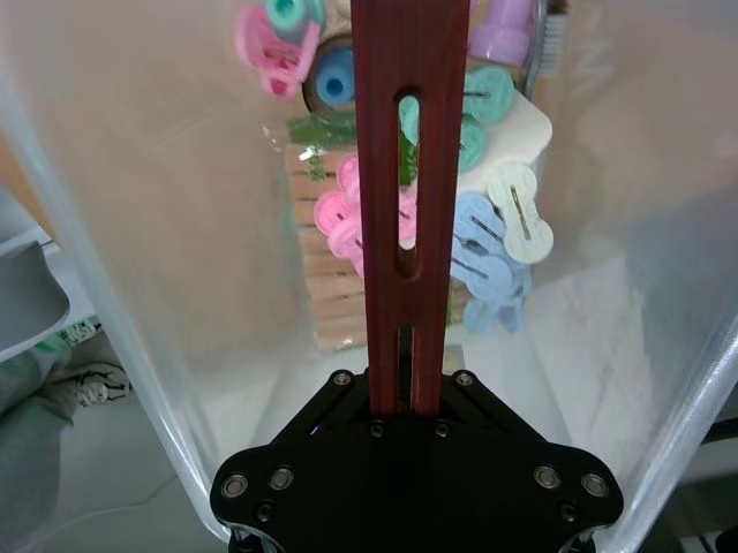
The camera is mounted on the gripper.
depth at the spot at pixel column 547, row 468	4.4 inches
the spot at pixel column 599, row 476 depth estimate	4.3 inches
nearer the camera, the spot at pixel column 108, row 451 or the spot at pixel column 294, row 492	the spot at pixel column 294, row 492
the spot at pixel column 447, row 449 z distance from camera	4.6 inches
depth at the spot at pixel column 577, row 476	4.3 inches
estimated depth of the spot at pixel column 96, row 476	58.5 inches
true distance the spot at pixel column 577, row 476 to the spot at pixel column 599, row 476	0.2 inches
